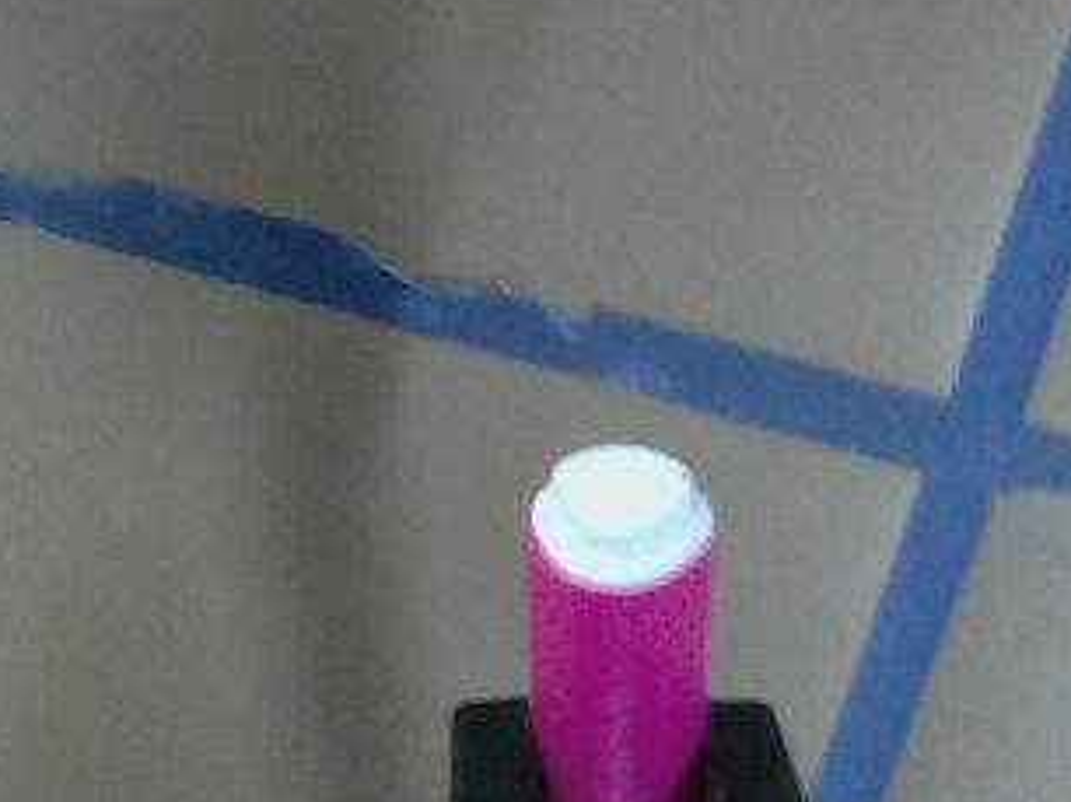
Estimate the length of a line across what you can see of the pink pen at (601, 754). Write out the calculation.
True size ≈ 1.5 cm
Edges: (537, 754), (701, 754)
Size in pixels = 701 − 537 = 164 px
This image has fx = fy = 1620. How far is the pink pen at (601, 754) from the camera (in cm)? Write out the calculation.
Depth = focal length × true size / size in pixels = 1620 × 1.5 / 164 = 14.8 cm
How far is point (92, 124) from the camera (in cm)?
20.1
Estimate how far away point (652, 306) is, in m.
0.205
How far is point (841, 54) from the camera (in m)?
0.197
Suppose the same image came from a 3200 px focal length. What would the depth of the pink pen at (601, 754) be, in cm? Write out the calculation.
Depth = focal length × true size / size in pixels = 3200 × 1.5 / 164 = 29.3 cm
